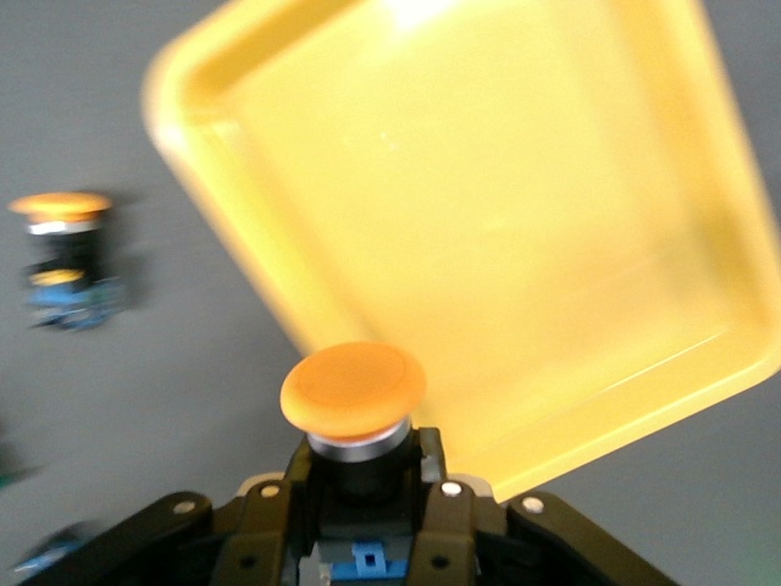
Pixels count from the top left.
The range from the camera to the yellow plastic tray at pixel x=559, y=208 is 28.8 centimetres.
